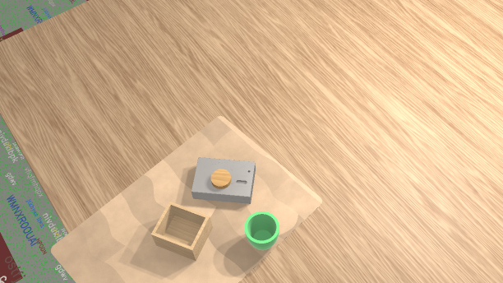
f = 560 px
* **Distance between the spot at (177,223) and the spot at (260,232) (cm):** 14
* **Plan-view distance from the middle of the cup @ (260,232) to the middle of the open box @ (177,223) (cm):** 13
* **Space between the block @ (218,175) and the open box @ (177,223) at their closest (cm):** 4
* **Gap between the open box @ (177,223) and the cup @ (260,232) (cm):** 6
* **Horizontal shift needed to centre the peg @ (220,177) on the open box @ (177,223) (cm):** 11
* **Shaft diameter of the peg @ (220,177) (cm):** 3
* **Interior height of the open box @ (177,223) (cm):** 4
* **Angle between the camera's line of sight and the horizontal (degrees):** 56
